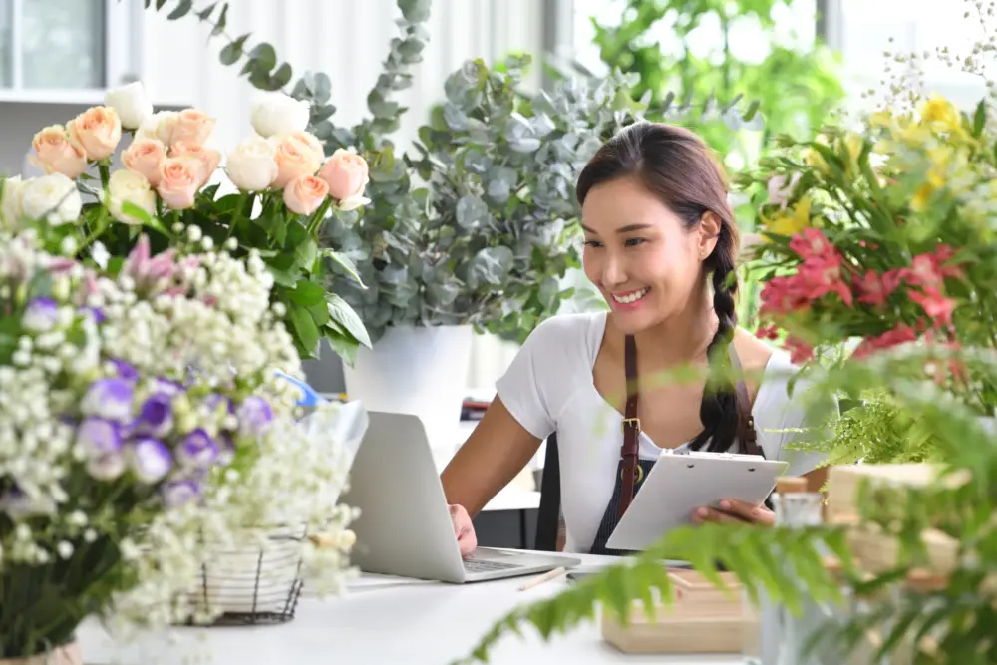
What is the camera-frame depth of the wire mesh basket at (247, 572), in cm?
241.2
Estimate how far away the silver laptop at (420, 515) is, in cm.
264.0
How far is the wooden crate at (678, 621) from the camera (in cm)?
234.5
